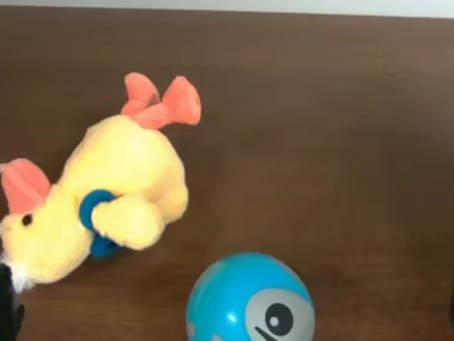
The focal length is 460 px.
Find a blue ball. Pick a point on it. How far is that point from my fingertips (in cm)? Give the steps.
Where the fingertips would meet: pixel (235, 287), depth ~ 9.5 cm
Blue ball: pixel (248, 319), depth ~ 18.7 cm
Forward = object depth - fingertip depth = 18.7 - 9.5 = 9.2 cm
Right of the fingertips ~ 0.5 cm
Down from the fingertips ~ 4.6 cm
Straight-line distance = sqrt(forward**2 + right**2 + down**2) = sqrt(9.2**2 + 0.5**2 + 4.6**2) = 10.3 cm
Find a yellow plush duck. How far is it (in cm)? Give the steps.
Position in the image: (112, 203)
Edge pixels: (3, 256), (199, 118)
Size in pixels = sqrt((199 - 3)**2 + (256 - 118)**2) = 240 px
Actual size ~ 13.1 cm
Distance = focal length * actual size / size in pixels = 460 * 13.1 / 240 = 25.1 cm
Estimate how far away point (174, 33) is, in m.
0.543
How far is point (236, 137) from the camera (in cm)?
37.8
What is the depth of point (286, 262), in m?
0.276
